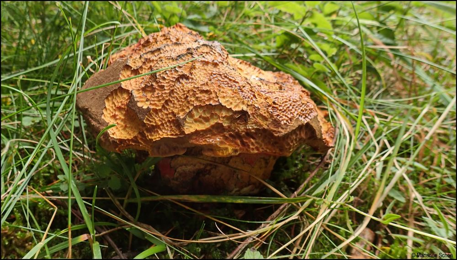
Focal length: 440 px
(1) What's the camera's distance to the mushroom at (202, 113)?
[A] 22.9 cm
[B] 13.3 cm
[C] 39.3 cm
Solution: [A] 22.9 cm
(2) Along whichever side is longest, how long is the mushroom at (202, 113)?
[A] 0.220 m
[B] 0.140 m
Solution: [B] 0.140 m
